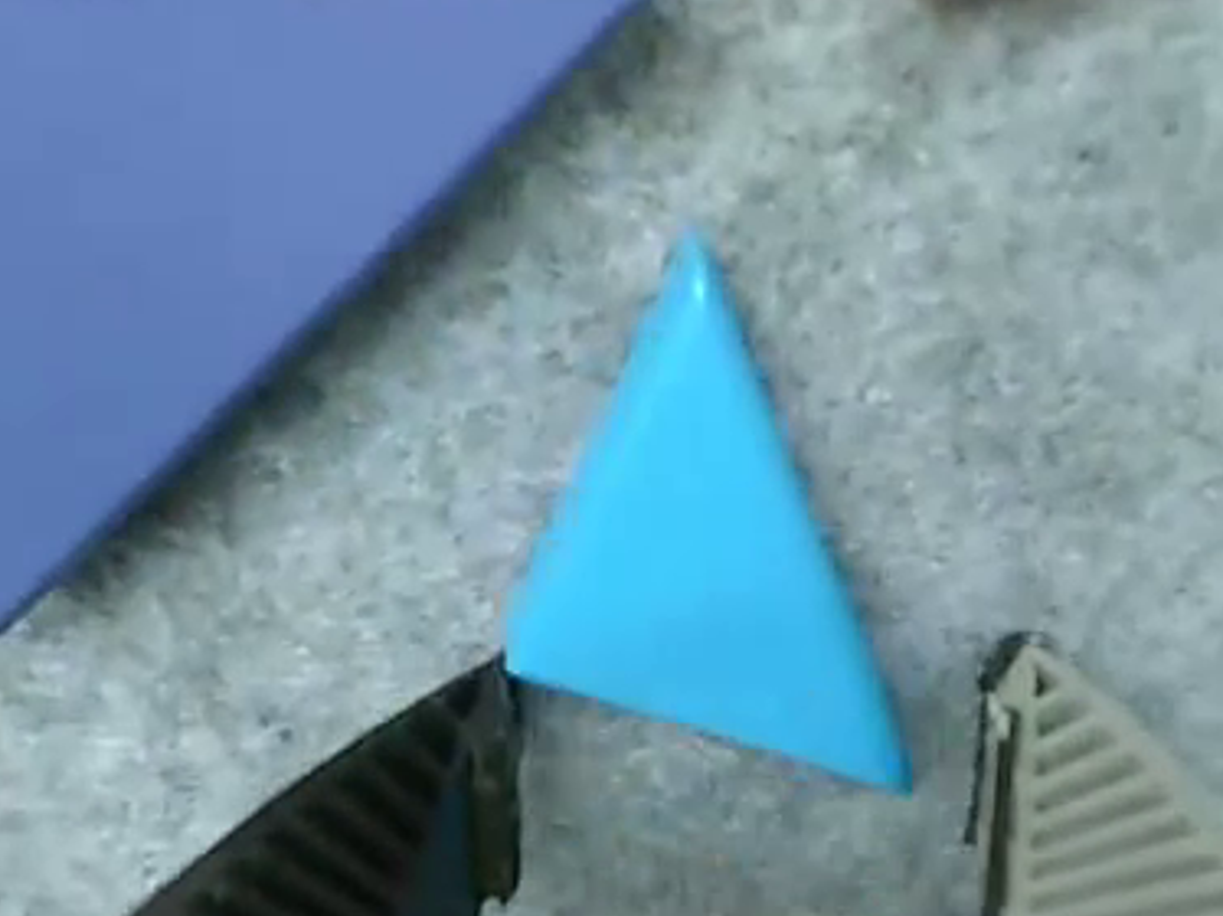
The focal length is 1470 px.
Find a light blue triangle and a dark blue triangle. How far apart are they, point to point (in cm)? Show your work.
Light blue triangle: pixel (681, 600), depth ≈ 10.7 cm
Dark blue triangle: pixel (145, 152), depth ≈ 8.7 cm
Offset across the image ≈ 4.3 cm
Depth offset = 10.7 − 8.7 = 2.0 cm
Distance = √(offset across the image² + depth offset²) = √(4.3² + 2.0²) = 4.7 cm
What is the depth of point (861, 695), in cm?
11.2
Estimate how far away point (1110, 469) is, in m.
0.110
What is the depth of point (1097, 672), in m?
0.119
